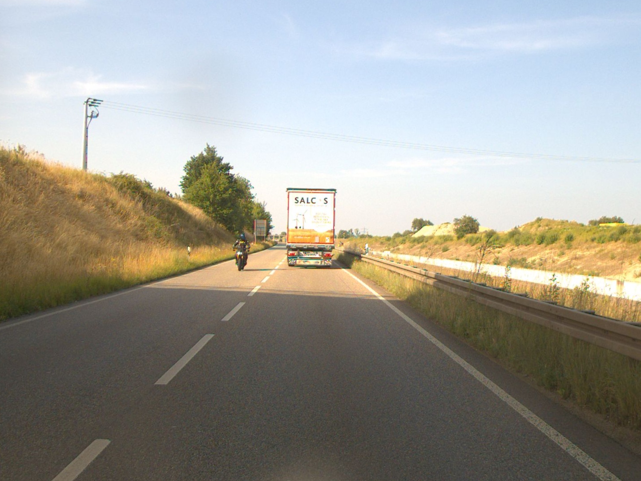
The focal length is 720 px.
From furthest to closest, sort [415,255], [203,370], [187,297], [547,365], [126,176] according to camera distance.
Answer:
[126,176], [415,255], [187,297], [203,370], [547,365]

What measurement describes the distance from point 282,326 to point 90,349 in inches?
151

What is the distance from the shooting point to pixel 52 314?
14691 mm

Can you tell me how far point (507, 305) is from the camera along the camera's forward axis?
1103 cm

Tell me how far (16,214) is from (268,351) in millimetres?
19398

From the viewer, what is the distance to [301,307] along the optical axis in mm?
16395

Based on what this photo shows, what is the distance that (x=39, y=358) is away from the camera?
9.32 m

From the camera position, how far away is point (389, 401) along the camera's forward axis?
6947 mm

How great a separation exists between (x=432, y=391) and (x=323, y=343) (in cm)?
358

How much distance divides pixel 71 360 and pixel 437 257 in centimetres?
1126

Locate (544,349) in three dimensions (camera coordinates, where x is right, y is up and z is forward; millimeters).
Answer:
(2634, -1227, 8412)

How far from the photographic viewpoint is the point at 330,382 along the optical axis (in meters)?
7.90

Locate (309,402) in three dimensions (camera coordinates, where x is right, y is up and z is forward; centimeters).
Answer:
(-10, -147, 683)

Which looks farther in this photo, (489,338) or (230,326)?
(230,326)

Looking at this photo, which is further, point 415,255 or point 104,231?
point 104,231

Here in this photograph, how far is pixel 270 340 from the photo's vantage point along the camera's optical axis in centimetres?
1104

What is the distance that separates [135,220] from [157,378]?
40.6m

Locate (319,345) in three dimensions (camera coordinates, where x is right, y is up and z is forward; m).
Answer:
(-0.02, -1.47, 10.57)

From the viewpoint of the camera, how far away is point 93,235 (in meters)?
35.4

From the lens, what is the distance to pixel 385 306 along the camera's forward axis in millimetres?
16804

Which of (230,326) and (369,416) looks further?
(230,326)

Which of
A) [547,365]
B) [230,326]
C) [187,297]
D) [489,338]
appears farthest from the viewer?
[187,297]

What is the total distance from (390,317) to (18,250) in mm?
13233
